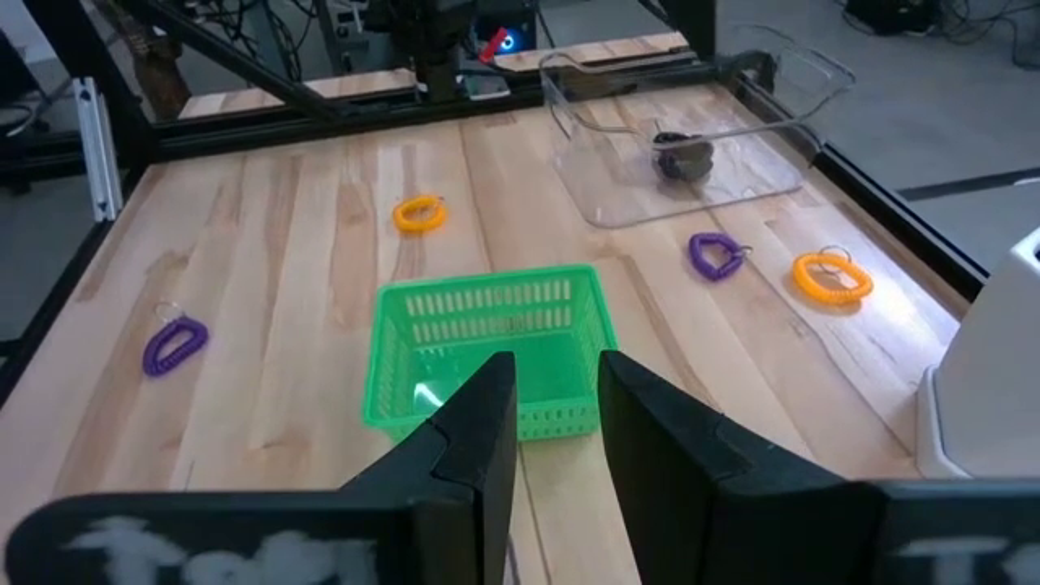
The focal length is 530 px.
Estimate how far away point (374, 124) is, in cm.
65.3
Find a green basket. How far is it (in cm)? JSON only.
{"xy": [532, 314], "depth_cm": 39.1}
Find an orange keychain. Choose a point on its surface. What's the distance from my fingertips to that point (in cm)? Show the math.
Where the fingertips would meet: pixel (569, 378), depth ≈ 10.9 cm
Orange keychain: pixel (832, 298), depth ≈ 40.6 cm
Forward = object depth − fingertip depth = 40.6 − 10.9 = 29.7 cm
Right of the fingertips ≈ 23.3 cm
Down from the fingertips ≈ -1.1 cm
Total distance = √(forward² + right² + down²) = √(29.7² + 23.3² + (-1.1)²) = 37.8 cm
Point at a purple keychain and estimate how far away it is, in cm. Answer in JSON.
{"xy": [156, 364], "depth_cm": 39.9}
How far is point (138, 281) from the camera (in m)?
0.47
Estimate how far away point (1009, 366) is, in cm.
25.2
